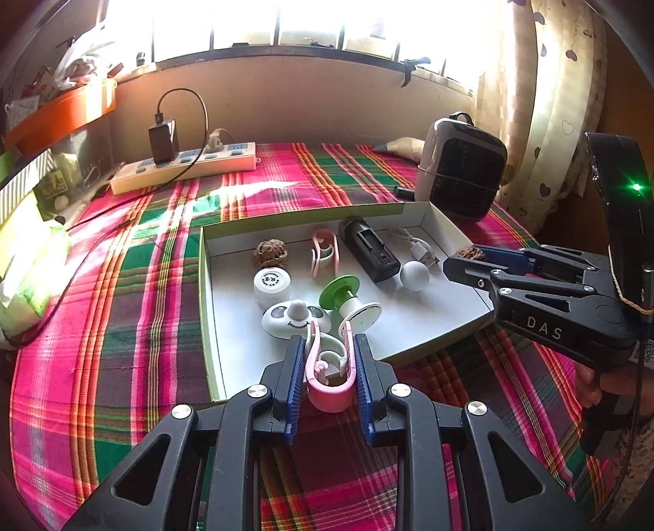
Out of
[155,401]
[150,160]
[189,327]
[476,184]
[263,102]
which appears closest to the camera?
[155,401]

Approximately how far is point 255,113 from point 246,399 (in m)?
0.561

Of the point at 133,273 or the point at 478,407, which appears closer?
the point at 478,407

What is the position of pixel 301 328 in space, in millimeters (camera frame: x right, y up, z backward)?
(-16, -38, -150)

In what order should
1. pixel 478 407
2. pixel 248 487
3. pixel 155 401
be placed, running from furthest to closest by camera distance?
pixel 155 401
pixel 478 407
pixel 248 487

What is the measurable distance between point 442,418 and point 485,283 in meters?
0.103

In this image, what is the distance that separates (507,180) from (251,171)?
50.3 centimetres

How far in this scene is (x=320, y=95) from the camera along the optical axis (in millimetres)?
473

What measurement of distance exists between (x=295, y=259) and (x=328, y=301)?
0.065 meters

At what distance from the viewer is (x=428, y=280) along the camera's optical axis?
0.205 meters

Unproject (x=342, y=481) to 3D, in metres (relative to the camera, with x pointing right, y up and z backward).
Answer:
(0.009, -0.121, -0.104)

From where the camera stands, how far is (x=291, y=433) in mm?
66

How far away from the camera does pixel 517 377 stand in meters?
0.157

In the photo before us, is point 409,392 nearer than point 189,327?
Yes

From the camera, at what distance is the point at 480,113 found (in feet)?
1.409

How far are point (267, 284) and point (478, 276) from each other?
0.144 metres

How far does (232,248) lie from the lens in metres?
0.217

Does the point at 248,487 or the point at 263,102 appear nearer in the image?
the point at 248,487

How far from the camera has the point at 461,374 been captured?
159mm

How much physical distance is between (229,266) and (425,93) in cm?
62.0

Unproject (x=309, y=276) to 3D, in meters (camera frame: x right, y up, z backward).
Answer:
(-0.015, -0.009, -0.212)

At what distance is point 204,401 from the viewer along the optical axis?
127mm

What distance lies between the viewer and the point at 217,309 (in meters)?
0.176
